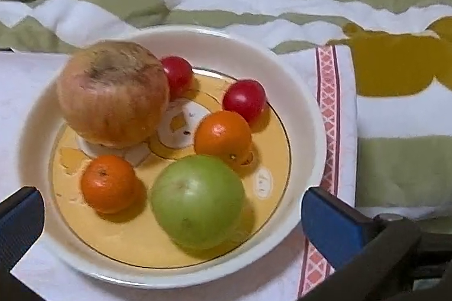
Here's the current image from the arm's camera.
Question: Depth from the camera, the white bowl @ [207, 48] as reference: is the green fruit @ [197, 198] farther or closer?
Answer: closer

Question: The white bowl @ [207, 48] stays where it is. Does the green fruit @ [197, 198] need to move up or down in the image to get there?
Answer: up

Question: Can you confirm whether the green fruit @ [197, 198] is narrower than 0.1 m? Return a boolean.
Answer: true

